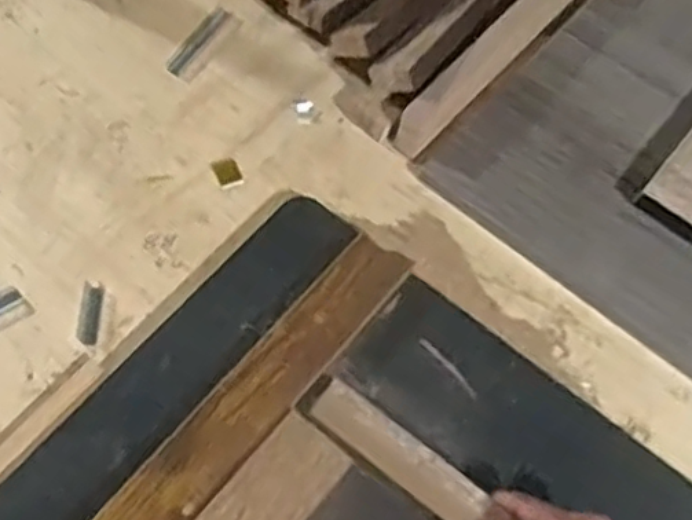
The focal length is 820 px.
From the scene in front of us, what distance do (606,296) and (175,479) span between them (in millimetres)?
361

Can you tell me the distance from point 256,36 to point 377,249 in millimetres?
247

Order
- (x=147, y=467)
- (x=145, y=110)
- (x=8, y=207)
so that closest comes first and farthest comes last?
1. (x=147, y=467)
2. (x=8, y=207)
3. (x=145, y=110)

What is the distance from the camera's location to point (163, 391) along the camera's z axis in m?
0.54

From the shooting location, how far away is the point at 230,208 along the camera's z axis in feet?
2.11

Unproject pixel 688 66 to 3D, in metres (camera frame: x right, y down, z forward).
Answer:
(0.292, -0.171, 0.782)

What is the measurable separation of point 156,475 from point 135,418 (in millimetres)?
42

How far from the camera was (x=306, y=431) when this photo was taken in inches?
21.23

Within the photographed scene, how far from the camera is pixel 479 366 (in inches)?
24.16

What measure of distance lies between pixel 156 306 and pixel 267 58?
25.8 cm

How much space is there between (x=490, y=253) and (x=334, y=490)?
0.777 feet

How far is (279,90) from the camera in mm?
708

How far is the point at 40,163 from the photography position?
62.9 cm

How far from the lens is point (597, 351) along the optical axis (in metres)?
0.65

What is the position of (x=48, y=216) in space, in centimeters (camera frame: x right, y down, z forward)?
(-23.2, -3.4, 61.1)

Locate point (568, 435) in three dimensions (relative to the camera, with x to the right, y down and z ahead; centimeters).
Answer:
(14.8, 12.0, 61.2)

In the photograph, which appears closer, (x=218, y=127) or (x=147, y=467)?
(x=147, y=467)

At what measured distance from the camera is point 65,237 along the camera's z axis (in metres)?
0.60

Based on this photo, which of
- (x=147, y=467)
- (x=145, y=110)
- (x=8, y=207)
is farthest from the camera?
(x=145, y=110)

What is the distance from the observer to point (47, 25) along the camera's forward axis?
27.40 inches

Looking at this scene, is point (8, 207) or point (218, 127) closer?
point (8, 207)

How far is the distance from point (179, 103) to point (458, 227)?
25.2cm
